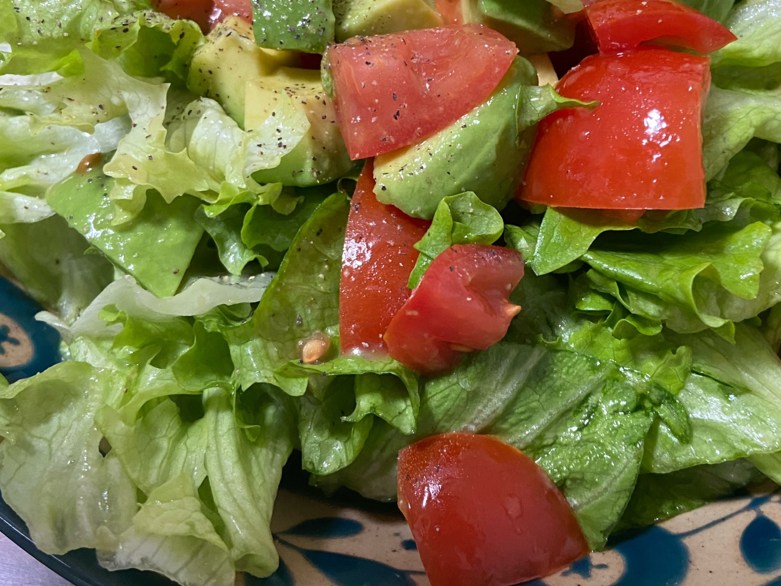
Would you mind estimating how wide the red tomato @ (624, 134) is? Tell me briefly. About 3.3 cm, judging by the image.
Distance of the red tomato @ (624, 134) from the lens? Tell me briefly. 20.4 cm.
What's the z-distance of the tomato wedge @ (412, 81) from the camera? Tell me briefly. Estimated at 21.0 cm.
